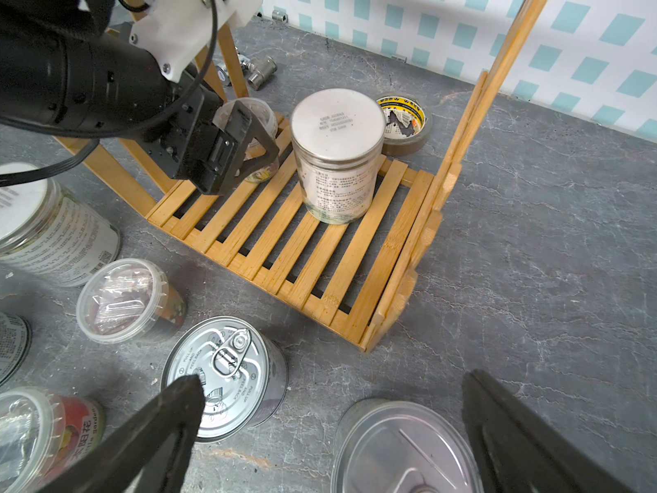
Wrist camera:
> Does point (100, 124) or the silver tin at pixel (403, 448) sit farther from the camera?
It would be point (100, 124).
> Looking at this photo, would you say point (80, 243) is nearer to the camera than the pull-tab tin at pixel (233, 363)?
no
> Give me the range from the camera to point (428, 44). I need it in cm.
Estimated at 47.4 centimeters.
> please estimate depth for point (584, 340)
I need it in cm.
I'd say 27.7 centimeters.
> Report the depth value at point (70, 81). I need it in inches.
Approximately 5.8 inches.
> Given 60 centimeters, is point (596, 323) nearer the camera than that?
yes
